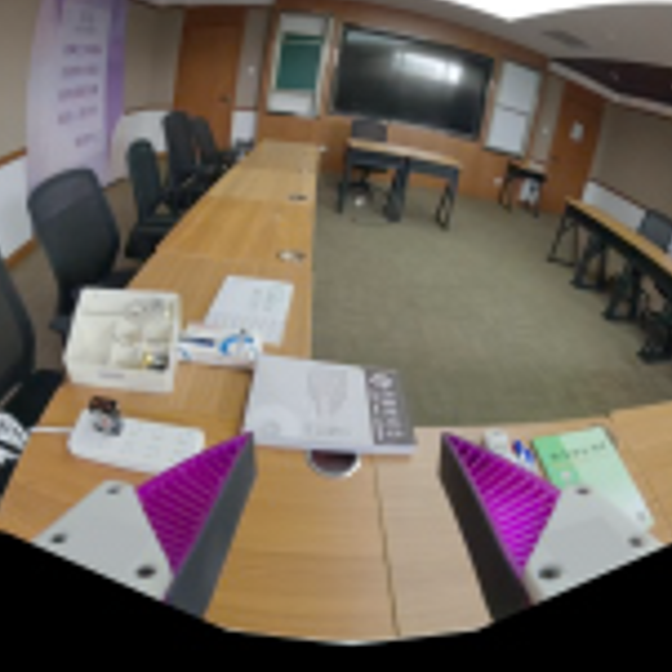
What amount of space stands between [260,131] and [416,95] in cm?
224.1

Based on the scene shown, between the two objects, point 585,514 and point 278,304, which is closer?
point 585,514

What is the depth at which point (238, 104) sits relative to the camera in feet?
14.962

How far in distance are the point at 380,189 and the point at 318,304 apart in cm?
303.3

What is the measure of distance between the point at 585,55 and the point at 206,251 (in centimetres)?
535.9

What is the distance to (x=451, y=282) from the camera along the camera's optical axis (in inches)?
114.88

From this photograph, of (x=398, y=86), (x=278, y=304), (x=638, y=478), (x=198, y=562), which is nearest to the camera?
(x=198, y=562)

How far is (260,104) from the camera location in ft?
14.970

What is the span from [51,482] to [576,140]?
24.035 feet

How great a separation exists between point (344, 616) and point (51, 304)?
2.463m

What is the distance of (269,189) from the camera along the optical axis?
1.718 metres

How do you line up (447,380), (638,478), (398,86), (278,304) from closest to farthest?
1. (638,478)
2. (278,304)
3. (447,380)
4. (398,86)

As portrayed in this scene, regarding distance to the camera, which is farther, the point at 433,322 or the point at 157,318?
the point at 433,322

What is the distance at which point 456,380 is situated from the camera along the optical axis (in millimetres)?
1982

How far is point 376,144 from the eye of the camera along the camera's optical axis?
12.173ft

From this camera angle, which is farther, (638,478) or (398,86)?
(398,86)

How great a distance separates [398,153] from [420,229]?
0.815 metres

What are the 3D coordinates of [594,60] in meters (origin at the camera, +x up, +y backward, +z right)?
(3.534, -3.243, 3.420)

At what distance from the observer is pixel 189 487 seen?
109 millimetres

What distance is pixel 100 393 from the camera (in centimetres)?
61.1

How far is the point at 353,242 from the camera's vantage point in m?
3.278

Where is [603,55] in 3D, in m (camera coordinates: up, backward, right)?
(3.284, -2.868, 3.242)

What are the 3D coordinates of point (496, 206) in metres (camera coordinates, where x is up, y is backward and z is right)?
(1.925, -5.344, 2.441)
